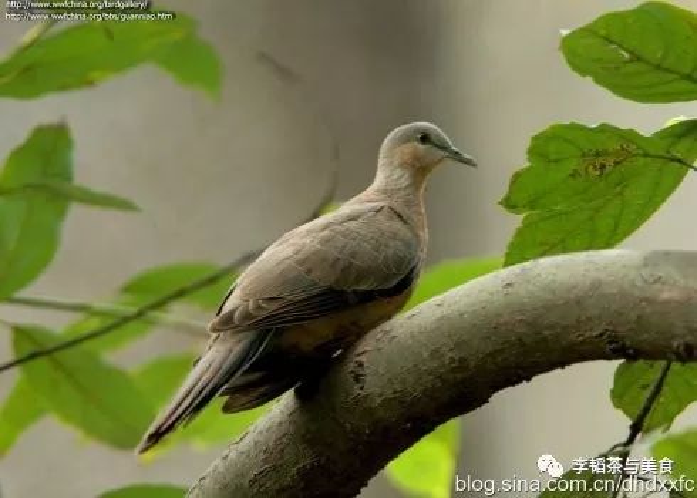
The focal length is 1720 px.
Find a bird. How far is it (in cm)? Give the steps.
Position in the image: (316, 288)
Endpoints: (140, 453), (453, 145)
Size in pixels = sqrt((453 - 140)**2 + (453 - 145)**2) = 439 px
Real size ~ 28.0 cm
Distance from the camera = focal length * real size / size in pixels = 1720 * 28.0 / 439 = 109.7 cm
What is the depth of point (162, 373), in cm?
129.7
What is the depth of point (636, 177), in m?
0.906
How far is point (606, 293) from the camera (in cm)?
84.9
